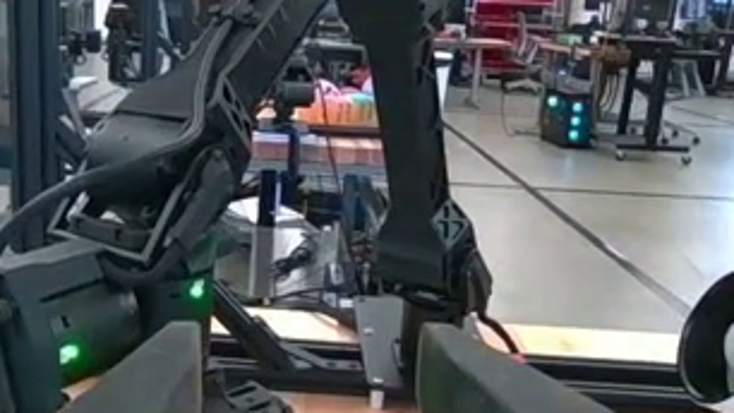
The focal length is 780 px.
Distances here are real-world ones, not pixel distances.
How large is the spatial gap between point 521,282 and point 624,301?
396mm

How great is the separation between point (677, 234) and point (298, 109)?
2.811 meters

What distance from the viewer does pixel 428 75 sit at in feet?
1.925

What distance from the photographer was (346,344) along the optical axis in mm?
769

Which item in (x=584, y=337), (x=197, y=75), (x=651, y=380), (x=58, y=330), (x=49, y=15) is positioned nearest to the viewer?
(x=58, y=330)

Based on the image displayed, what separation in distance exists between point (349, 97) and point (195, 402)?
2098 mm

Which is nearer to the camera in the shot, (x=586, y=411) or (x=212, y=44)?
(x=586, y=411)

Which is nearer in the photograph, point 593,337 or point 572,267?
point 593,337

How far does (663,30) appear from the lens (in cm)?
587.8

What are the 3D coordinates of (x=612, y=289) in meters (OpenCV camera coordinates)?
(0.990, 0.343, 3.400)

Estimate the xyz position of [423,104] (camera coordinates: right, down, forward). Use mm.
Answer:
(39, -76, 597)

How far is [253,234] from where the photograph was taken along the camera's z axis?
3.145m

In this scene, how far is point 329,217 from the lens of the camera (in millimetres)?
3369

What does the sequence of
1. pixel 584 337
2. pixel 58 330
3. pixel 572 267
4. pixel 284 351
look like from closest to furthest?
1. pixel 58 330
2. pixel 284 351
3. pixel 584 337
4. pixel 572 267

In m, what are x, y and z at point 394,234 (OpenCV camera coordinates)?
(0.020, 0.024, 0.680)

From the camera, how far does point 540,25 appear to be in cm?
590.4

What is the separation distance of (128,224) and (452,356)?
0.294m

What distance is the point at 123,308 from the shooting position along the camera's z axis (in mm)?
363

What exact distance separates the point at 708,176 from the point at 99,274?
18.533 ft

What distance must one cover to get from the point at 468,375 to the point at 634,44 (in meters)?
6.163

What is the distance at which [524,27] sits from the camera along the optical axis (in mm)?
5861

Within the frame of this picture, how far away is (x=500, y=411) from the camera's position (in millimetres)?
84

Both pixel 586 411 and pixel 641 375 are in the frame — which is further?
pixel 641 375
